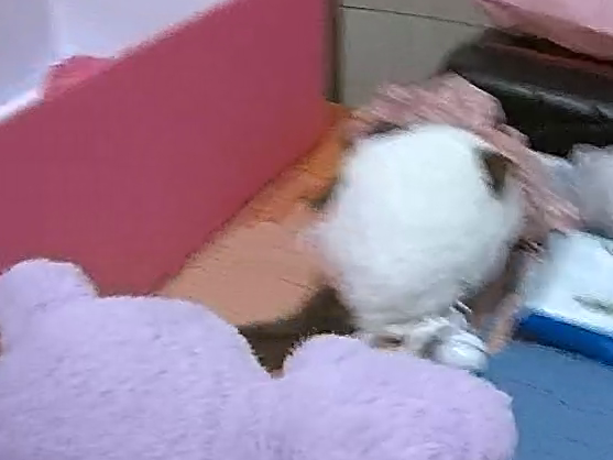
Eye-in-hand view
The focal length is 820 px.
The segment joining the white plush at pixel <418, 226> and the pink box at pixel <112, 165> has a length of 11.5 cm.
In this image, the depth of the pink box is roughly 30.0 cm.
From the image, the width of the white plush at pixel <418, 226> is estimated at 7.9 cm.
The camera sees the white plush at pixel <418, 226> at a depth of 29.3 cm.
